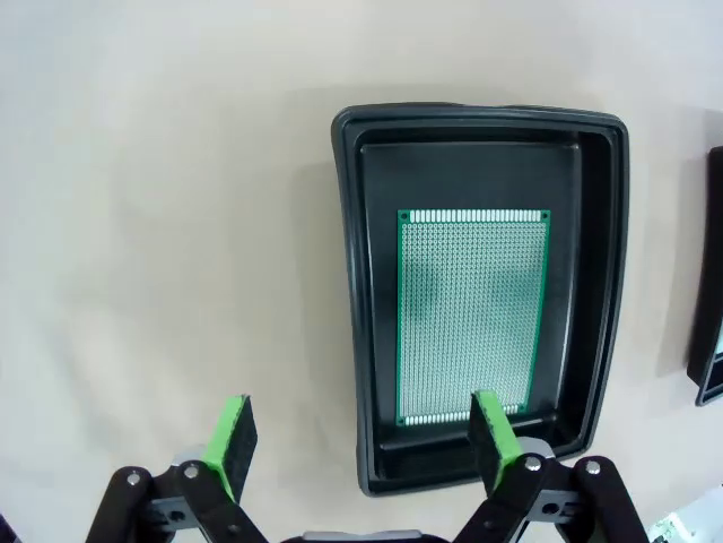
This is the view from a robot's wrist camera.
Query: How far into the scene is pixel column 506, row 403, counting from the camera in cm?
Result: Close to 22 cm.
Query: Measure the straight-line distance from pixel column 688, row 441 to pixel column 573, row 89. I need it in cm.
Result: 32 cm
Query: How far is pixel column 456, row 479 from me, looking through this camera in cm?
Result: Roughly 20 cm.
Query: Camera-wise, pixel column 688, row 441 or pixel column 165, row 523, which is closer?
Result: Pixel column 165, row 523.
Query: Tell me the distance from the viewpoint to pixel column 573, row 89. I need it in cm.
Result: About 18 cm from the camera.
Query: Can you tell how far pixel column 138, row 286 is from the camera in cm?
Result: Estimated at 19 cm.
